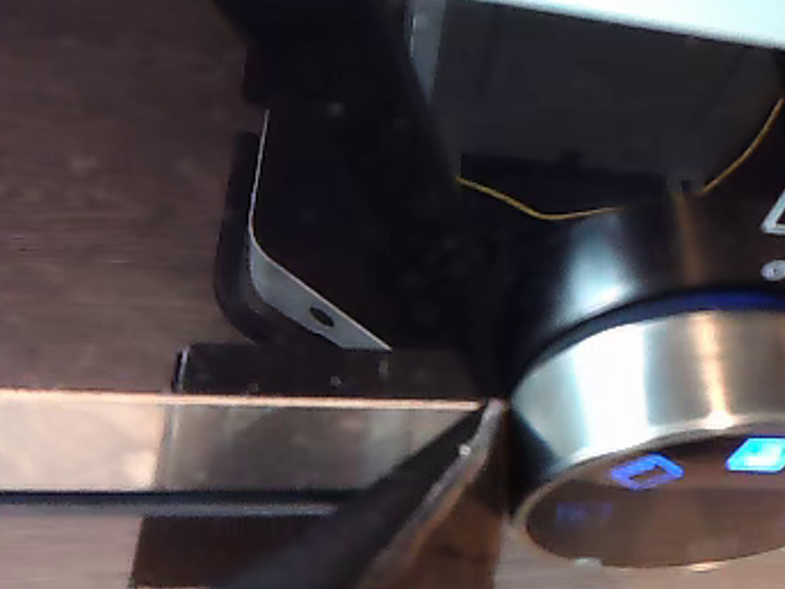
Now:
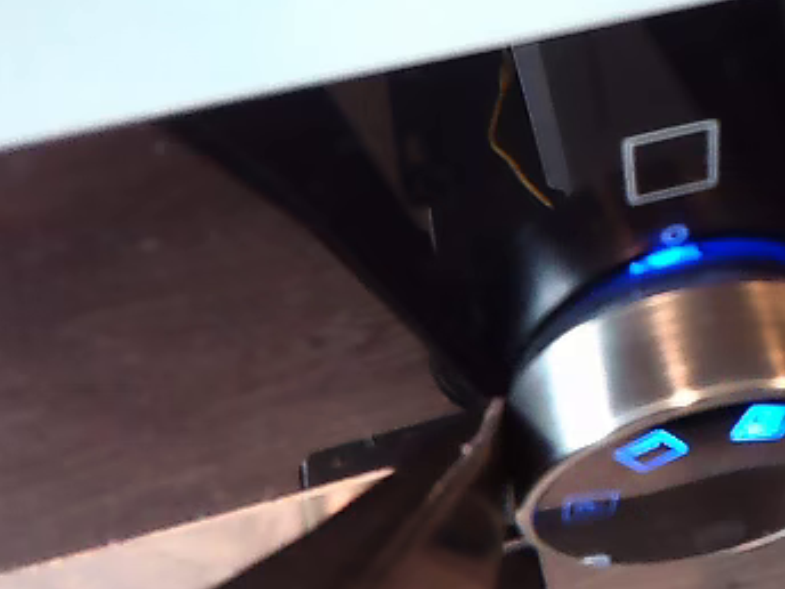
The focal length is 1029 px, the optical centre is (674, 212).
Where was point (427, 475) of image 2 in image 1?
on the gripper
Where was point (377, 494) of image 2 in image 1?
on the gripper
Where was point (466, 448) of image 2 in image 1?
on the gripper
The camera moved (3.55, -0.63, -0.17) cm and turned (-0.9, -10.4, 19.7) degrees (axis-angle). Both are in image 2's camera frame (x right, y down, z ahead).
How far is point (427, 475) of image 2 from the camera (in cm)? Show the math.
Same point in image 1: it moves with the camera, so can't triangulate
Estimated depth ≈ 10.8 cm
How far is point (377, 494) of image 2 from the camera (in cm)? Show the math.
Same point in image 1: it moves with the camera, so can't triangulate
Estimated depth ≈ 10.4 cm
